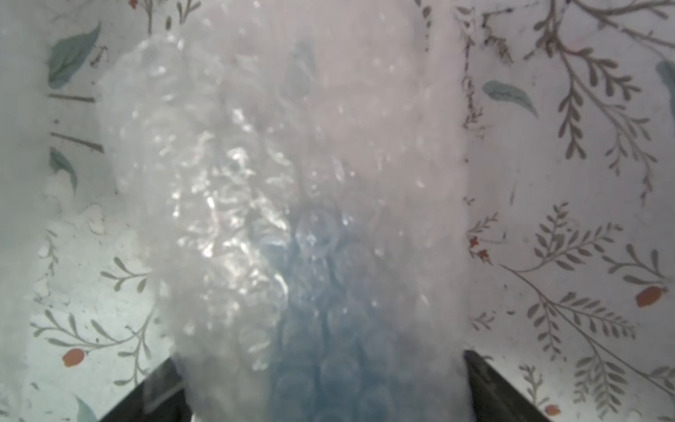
Operator: distance from camera to point (20,358) in millimetres? Roughly is fine. Leave out the unit.
Robot: 129
Operator: So how far away from us is point (71,127) in this picture in millimetres? Roughly is fine. Leave out the unit.
Robot: 116
Operator: If I'm looking through this camera, how far away is point (28,15) in millimetres? Roughly is fine. Leave out the unit.
Robot: 110
